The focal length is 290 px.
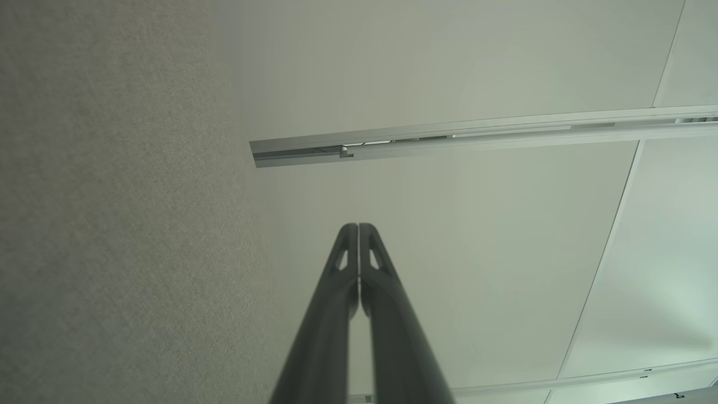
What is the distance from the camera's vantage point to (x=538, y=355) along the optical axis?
1052mm

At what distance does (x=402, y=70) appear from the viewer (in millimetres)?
645

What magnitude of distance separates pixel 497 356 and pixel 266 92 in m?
1.178

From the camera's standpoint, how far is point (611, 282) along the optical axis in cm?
91.0

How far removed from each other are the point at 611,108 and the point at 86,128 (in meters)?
0.973

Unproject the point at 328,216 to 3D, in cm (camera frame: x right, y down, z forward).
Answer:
(-8.2, 3.8, 79.6)

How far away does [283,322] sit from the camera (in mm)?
456

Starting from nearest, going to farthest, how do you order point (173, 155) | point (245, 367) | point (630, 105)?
point (173, 155) → point (245, 367) → point (630, 105)

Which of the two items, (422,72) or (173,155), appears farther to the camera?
(422,72)

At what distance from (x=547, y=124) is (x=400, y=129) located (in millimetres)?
368

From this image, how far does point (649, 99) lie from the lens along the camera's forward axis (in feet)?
2.258

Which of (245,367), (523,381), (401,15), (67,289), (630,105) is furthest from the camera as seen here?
(523,381)

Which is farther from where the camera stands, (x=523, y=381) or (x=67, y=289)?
(x=523, y=381)

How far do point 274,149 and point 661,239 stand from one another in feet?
3.926

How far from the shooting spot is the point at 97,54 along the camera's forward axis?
15.6cm

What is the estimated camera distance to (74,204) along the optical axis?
137mm

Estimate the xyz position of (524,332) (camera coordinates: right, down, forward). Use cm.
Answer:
(60.1, 47.0, 99.6)

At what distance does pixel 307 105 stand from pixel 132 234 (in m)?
0.555

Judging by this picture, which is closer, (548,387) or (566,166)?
(566,166)

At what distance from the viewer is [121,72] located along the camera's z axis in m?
0.173

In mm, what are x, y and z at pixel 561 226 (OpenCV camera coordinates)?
(599, 70, 820)

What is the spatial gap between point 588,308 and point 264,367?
1.120 meters

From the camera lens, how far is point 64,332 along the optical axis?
126 mm
